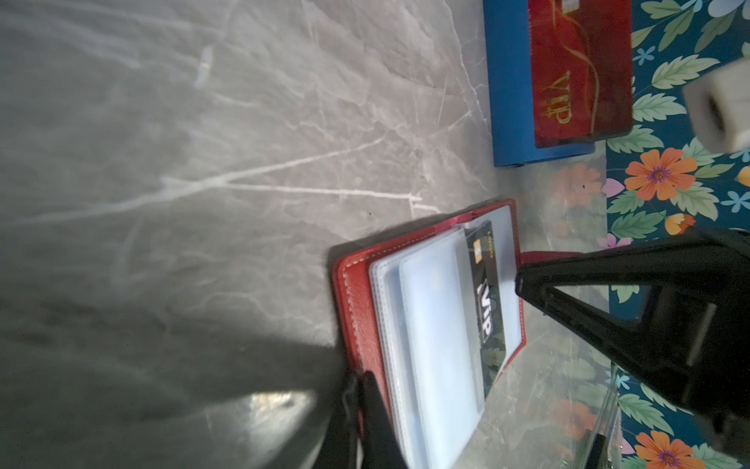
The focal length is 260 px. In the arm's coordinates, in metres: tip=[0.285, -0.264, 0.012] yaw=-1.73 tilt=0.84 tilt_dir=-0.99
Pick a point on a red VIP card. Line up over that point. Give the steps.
Red VIP card: at (582, 61)
Going straight down, the gripper lands at: (360, 380)
Offset right in the picture ≈ 0.135 m
Offset up in the picture ≈ 0.151 m
Picture right, in the arm's axes = (cos(yaw), sin(yaw)) = (cos(-1.73), sin(-1.73)) = (-0.159, -0.987)
Picture up, in the arm's axes = (-sin(yaw), cos(yaw)) = (0.987, -0.159)
Move = offset right * picture right + offset up * picture up = 0.135 * (-0.159, -0.987) + 0.151 * (0.987, -0.159) = (0.128, -0.157) m
New position = tip + move = (0.285, -0.264) + (0.128, -0.157) = (0.413, -0.421) m
Length of the move = sqrt(0.128^2 + (-0.157)^2) = 0.203 m
Lined up before moving (within 0.02 m)? 0.203 >= 0.02, so no
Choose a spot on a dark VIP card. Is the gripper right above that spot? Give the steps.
Dark VIP card: at (480, 240)
Going straight down, the gripper lands at: (360, 380)
Offset right in the picture ≈ 0.077 m
Offset up in the picture ≈ 0.050 m
Picture right, in the arm's axes = (cos(yaw), sin(yaw)) = (cos(-1.73), sin(-1.73)) = (-0.159, -0.987)
Picture up, in the arm's axes = (-sin(yaw), cos(yaw)) = (0.987, -0.159)
Move = offset right * picture right + offset up * picture up = 0.077 * (-0.159, -0.987) + 0.050 * (0.987, -0.159) = (0.037, -0.084) m
New position = tip + move = (0.285, -0.264) + (0.037, -0.084) = (0.322, -0.348) m
Length of the move = sqrt(0.037^2 + (-0.084)^2) = 0.092 m
Lined up (within 0.02 m)? 0.092 >= 0.02, so no
